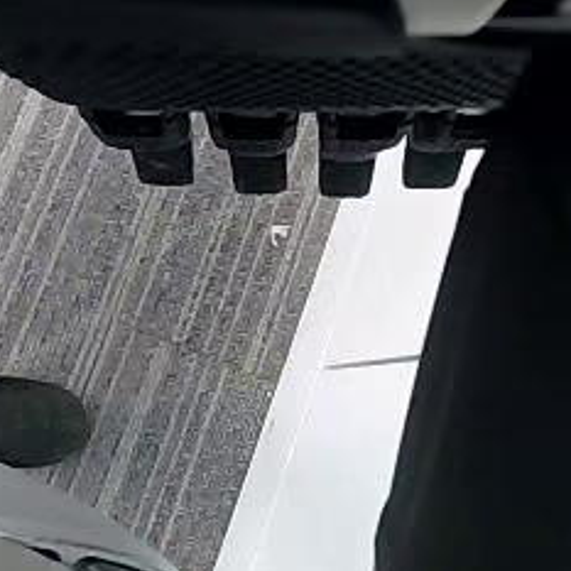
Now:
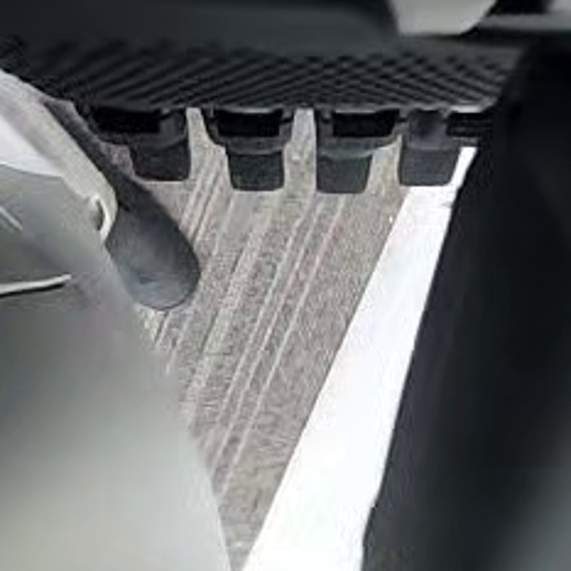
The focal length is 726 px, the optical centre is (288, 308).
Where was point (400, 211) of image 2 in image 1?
[275, 391]
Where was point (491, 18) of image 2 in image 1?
on the gripper
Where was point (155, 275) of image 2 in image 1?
[28, 470]
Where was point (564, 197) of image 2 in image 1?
on the gripper
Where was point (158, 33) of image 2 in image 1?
on the gripper
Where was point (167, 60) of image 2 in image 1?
on the gripper
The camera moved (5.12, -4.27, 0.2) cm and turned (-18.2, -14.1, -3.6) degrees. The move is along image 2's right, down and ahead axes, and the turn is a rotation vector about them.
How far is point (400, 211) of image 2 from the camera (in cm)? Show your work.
In image 1: (275, 391)
Lens distortion: small
Without the rotation = (275, 391) rotated by (18.2, 14.1, 3.6) degrees = (461, 161)
Disparity in x = 461 - 400 = 61 px
Pixels from centre = 461 - 288 = 173 px
Depth = (focal length · move right - pixels from centre · move ahead) / disparity = (726 · 5.12 - 173 · 0.2) / 61 = (3717.12 - 34.6) / 61 = 3682.52 / 61 = 60.4 cm
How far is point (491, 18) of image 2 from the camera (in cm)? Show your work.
In image 1: it moves with the camera, so can't triangulate
Depth by eye ≈ 5.5 cm
